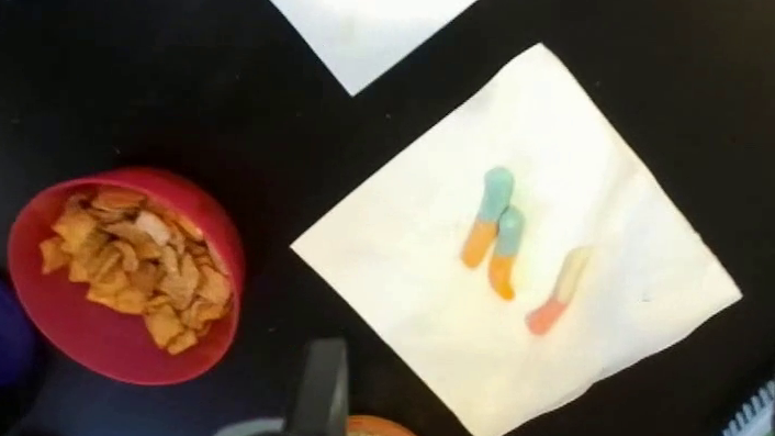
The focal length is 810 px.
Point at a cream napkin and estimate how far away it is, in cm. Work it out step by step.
Location: (423, 309)
Edges: (404, 362), (644, 164)
Size in the image = sqrt((644 - 404)^2 + (362 - 164)^2) = 311 px
Actual size: about 17.1 cm
Distance = focal length * actual size / size in the image = 810 * 17.1 / 311 = 44.5 cm
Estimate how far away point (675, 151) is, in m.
0.372
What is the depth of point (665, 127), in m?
0.367
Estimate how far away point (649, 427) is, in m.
0.451
